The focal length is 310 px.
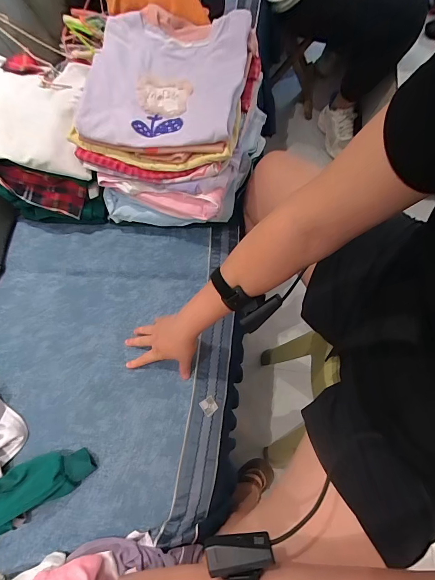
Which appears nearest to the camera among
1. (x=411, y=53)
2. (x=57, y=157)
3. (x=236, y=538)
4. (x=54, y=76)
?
(x=236, y=538)

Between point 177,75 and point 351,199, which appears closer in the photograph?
point 351,199

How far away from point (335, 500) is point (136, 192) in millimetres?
646

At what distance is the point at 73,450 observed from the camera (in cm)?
52.3

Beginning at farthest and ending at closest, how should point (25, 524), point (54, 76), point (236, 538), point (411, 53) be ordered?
point (411, 53) > point (54, 76) > point (25, 524) > point (236, 538)

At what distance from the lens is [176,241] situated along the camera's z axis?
76.5 centimetres

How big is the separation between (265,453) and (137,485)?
0.522 m

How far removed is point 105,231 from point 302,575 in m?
0.745

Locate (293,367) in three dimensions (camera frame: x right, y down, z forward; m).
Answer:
(0.257, 0.280, 1.056)

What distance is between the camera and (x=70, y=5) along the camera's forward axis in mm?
1016

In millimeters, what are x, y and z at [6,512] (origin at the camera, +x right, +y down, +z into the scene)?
(-351, 370, 445)

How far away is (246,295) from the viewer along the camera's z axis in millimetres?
459

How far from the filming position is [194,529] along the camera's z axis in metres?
0.472

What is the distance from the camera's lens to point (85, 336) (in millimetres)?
656

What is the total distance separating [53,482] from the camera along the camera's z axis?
1.506ft

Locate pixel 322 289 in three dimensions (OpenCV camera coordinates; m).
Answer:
(0.184, 0.009, 0.578)

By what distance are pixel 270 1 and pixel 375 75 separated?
521 mm

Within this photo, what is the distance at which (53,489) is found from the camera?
1.529 ft

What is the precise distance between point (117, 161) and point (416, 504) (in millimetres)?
728

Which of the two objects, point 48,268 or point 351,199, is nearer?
point 351,199

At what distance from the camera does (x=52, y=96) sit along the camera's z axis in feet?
2.305

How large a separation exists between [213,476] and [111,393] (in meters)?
0.251
